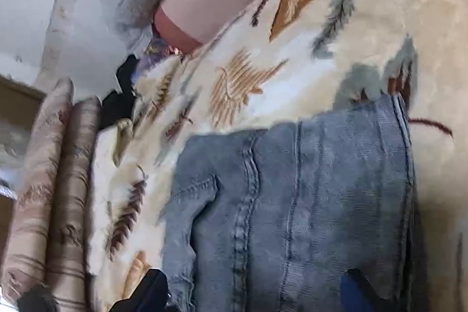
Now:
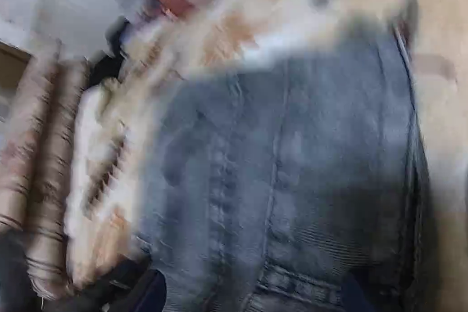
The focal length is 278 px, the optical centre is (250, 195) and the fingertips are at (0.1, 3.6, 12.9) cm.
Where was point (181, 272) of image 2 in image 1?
out of view
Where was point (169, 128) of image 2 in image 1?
[185, 177]
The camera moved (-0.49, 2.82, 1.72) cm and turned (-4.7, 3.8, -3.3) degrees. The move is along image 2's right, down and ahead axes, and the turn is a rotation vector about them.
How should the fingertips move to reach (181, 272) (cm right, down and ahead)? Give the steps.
Same point in image 1: out of view, so can't triangulate
Depth by eye ≈ 16.1 cm
Right of the camera ≈ -4.2 cm
Down from the camera ≈ 4.6 cm
Offset = (right, down, depth) − fingertips = (-4.2, 4.6, 16.1) − (0.1, 3.6, 12.9) = (-4.3, 1.0, 3.2) cm
Between the fingers? no
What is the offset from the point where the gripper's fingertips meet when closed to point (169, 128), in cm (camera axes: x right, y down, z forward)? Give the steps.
Same point in image 1: (185, 177)
Lens distortion: too large to triangulate
Depth by eye ≈ 22.1 cm
Right of the camera ≈ -6.9 cm
Down from the camera ≈ -5.6 cm
Offset = (right, down, depth) − fingertips = (-6.9, -5.6, 22.1) − (0.1, 3.6, 12.9) = (-7.0, -9.2, 9.2) cm
Between the fingers? no
